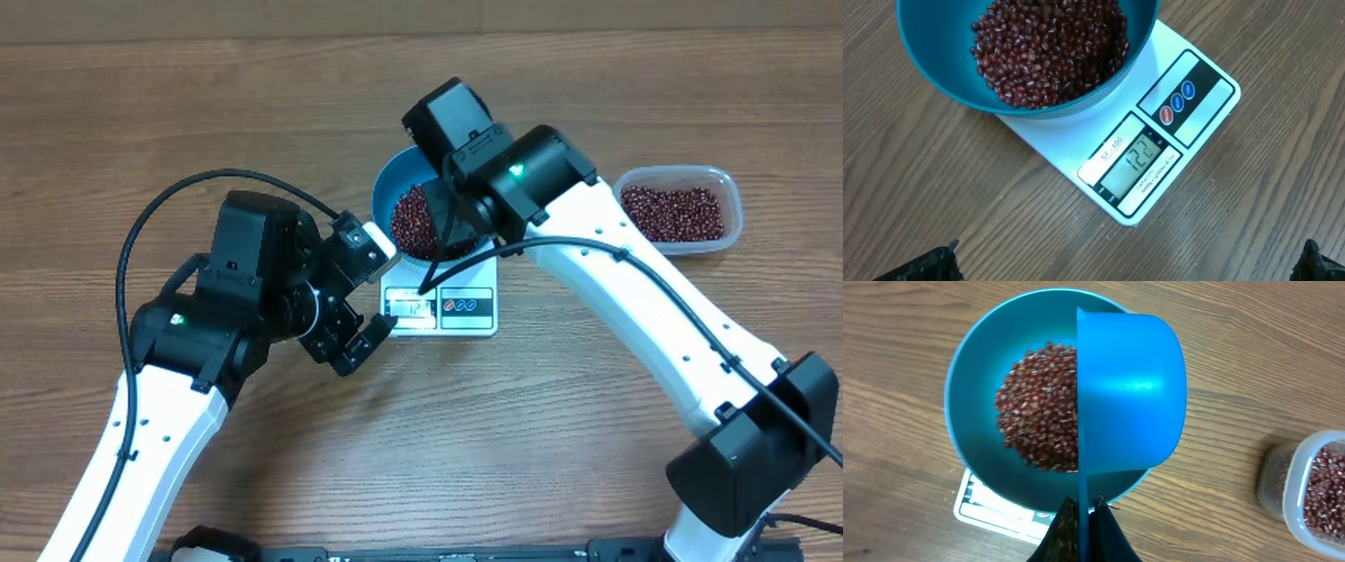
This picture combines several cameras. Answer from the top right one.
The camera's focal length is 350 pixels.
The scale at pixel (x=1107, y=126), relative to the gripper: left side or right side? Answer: left
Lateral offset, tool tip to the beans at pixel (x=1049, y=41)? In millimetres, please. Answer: left by 61
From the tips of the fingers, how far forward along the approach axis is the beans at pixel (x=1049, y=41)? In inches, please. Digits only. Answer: 8
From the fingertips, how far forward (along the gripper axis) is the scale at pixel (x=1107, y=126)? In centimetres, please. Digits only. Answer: 19
